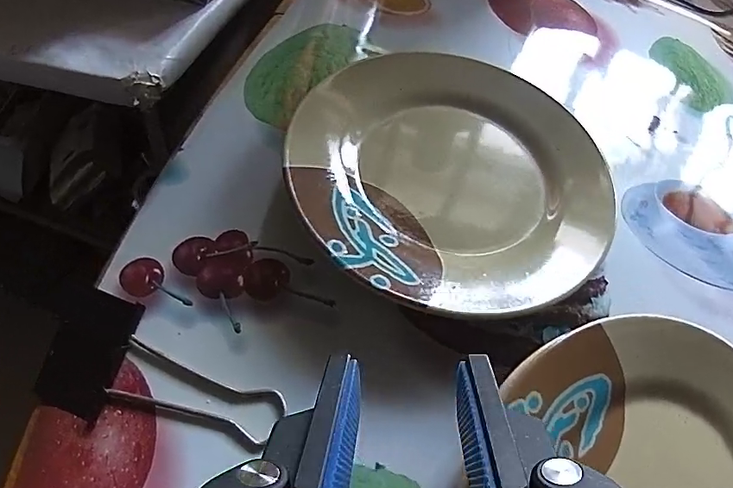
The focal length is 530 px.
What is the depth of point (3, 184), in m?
0.47
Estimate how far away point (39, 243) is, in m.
0.66
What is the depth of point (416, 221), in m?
0.22
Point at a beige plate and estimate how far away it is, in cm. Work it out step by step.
Position in the image: (442, 178)
Edge pixels: (302, 102), (598, 266)
Apparent span = √((598 − 302)² + (266 − 102)²) = 338 px
True span ≈ 14.7 cm
Depth = focal length × true span ÷ apparent span = 530 × 14.7 ÷ 338 = 23.1 cm
